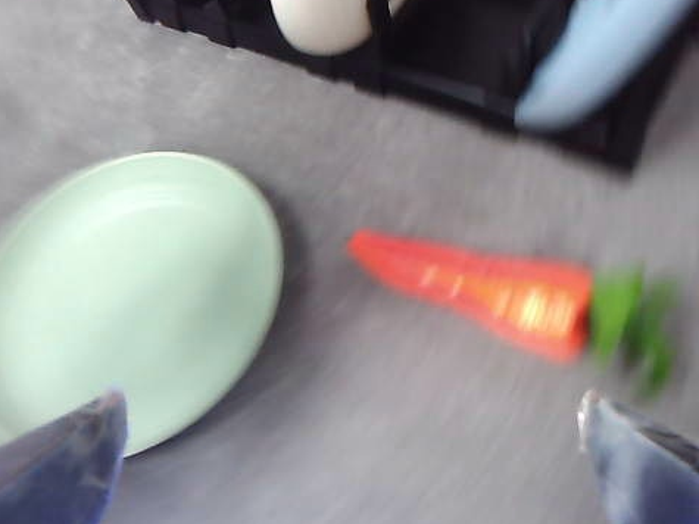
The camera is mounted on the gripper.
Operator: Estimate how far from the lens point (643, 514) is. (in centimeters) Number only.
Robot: 10.8
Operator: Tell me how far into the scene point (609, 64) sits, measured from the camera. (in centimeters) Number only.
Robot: 28.3
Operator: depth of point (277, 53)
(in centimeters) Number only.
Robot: 48.0
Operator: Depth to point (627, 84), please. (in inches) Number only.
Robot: 12.5
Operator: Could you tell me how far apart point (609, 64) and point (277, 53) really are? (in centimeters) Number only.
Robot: 26.2
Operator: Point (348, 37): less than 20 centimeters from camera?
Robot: no
